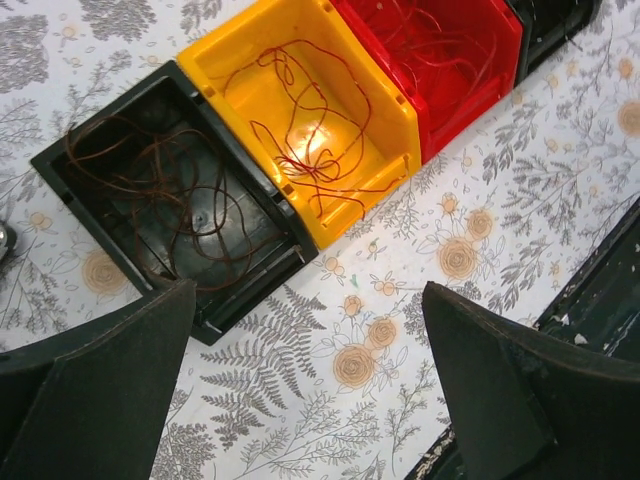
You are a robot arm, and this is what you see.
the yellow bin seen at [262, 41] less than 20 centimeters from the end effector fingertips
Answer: Nope.
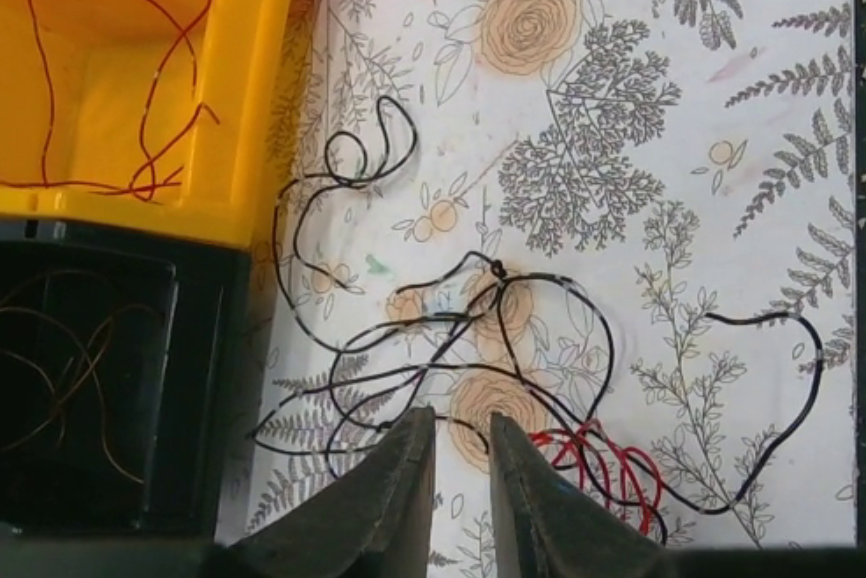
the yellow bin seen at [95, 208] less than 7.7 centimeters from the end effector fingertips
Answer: Nope.
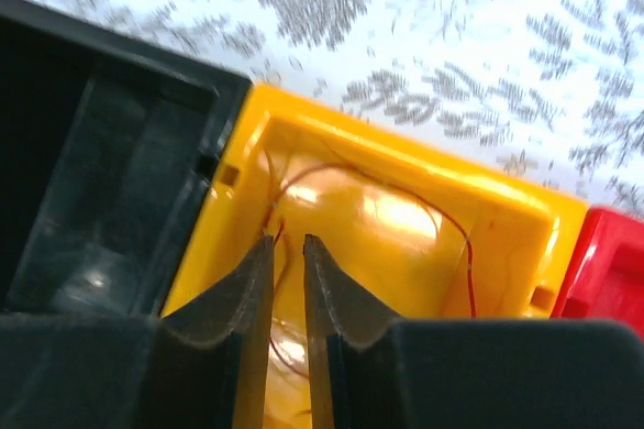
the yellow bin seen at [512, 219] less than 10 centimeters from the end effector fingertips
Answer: Yep.
